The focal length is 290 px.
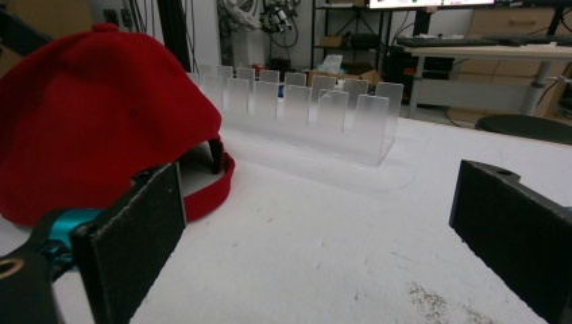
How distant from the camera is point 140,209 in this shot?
0.238 feet

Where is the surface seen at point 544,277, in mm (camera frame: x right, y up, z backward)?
(55, -24, -61)

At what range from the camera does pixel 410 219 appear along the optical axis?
211 mm

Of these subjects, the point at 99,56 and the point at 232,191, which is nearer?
the point at 99,56

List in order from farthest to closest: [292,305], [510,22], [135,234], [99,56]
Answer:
[510,22], [99,56], [292,305], [135,234]

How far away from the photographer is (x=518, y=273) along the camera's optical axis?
0.223 ft

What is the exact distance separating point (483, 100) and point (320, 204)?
1822mm

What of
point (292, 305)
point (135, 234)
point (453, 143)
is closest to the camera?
point (135, 234)

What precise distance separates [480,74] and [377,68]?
941mm

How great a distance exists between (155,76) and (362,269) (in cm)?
18.8

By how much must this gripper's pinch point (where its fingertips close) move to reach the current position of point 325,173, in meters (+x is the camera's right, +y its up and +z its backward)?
(0.028, -0.004, -0.160)

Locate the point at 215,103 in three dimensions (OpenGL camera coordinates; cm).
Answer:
(-8.8, 7.3, -36.5)

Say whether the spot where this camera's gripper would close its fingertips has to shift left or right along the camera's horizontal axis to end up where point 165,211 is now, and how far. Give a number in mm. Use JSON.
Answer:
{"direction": "left", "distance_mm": 44}

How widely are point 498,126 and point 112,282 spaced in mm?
1251

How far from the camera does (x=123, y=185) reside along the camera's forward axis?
0.625ft

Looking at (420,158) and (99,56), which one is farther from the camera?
(420,158)

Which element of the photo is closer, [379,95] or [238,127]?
[379,95]

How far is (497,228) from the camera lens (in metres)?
0.074

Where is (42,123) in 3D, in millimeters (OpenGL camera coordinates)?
(-154, 24, -185)

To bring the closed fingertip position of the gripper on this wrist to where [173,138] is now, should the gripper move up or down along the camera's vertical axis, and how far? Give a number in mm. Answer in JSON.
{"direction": "up", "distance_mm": 22}

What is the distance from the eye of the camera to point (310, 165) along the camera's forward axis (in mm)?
287

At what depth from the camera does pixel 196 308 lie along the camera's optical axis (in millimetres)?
148

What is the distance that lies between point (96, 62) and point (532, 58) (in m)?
1.429

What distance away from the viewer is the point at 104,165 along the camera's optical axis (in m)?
0.190

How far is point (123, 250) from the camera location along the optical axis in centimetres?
6.6

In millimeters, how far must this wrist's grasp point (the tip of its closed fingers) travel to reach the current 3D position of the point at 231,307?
84

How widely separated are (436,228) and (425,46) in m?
1.267
